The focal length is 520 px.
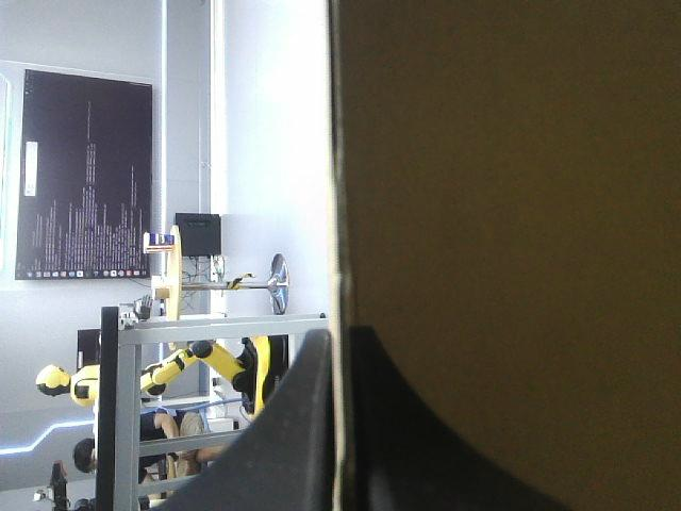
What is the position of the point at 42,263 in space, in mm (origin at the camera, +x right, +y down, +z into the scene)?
(-2597, 303, 4689)

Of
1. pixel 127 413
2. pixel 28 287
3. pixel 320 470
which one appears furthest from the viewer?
pixel 28 287

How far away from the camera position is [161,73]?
16.526 ft

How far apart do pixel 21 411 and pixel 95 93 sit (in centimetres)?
287.2

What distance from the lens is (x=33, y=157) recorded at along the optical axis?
4661 mm

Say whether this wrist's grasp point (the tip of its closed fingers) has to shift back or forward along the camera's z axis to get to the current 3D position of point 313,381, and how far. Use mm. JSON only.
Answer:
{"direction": "back", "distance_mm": 29}

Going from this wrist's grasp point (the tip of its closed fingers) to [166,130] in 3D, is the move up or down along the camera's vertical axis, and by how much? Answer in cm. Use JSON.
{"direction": "up", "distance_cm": 97.8}

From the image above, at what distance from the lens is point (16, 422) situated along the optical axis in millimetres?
4555

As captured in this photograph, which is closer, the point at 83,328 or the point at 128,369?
the point at 128,369

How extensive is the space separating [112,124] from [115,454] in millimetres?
3781

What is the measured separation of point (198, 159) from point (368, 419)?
531.2 cm

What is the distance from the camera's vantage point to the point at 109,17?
4.892m

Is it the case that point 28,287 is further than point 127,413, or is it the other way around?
point 28,287

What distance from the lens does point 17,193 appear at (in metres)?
4.613

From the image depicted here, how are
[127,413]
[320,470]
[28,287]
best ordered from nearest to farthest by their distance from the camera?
[320,470], [127,413], [28,287]

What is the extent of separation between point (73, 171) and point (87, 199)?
0.888ft

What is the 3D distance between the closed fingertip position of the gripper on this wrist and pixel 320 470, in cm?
5.4

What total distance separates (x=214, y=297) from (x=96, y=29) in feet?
8.824

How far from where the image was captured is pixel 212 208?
203.75 inches

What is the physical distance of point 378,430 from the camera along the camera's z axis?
3.01 inches

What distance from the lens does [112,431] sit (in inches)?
70.60

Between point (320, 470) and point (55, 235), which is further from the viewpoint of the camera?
point (55, 235)

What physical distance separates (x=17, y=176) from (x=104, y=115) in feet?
2.968

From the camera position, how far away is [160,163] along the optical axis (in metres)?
5.053

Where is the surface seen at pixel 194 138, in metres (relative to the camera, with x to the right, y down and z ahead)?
(-1.389, -0.883, 5.154)

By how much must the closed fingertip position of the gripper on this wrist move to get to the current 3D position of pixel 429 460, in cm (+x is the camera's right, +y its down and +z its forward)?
(1.0, -0.2, -5.2)

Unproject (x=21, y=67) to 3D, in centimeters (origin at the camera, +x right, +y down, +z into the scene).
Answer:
(-273.4, -140.7, 462.3)
